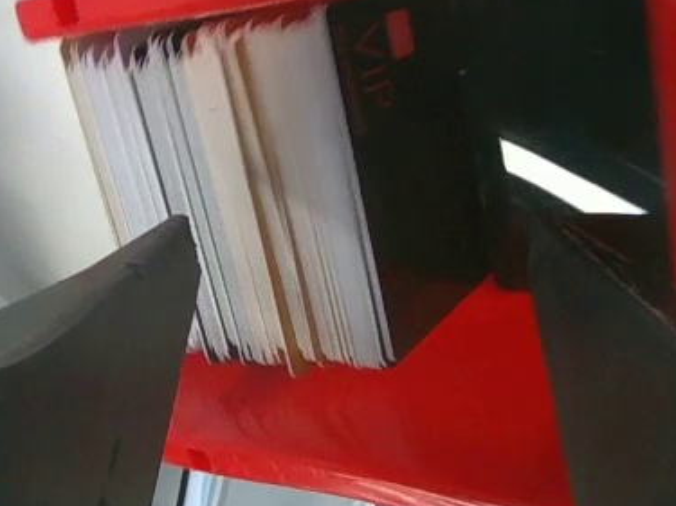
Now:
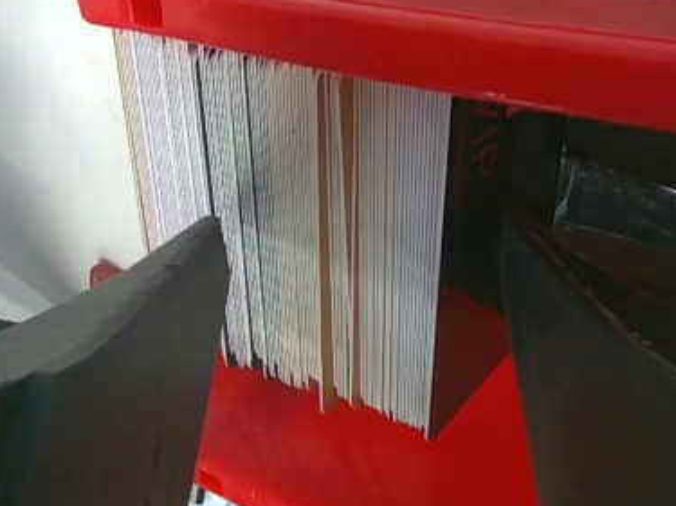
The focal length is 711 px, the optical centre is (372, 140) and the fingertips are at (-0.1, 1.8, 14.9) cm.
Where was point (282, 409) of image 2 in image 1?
[262, 390]
